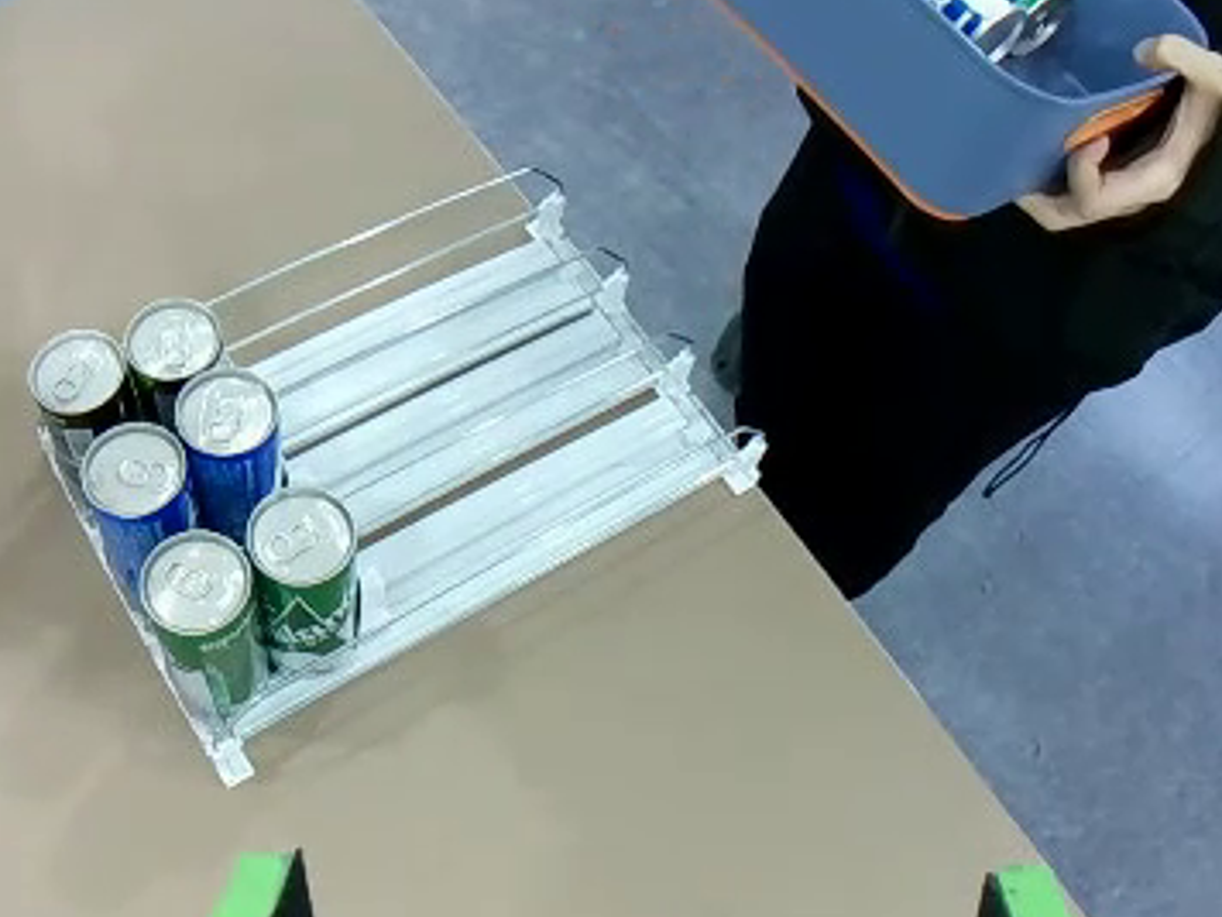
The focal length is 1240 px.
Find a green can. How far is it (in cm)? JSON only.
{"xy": [300, 534], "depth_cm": 56.6}
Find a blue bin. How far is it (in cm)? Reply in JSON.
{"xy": [962, 128], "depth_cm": 54.9}
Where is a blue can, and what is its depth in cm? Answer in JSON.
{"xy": [139, 499], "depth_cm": 55.5}
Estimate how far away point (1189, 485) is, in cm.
204.8
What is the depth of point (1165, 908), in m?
1.705
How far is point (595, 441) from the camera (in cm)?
77.5
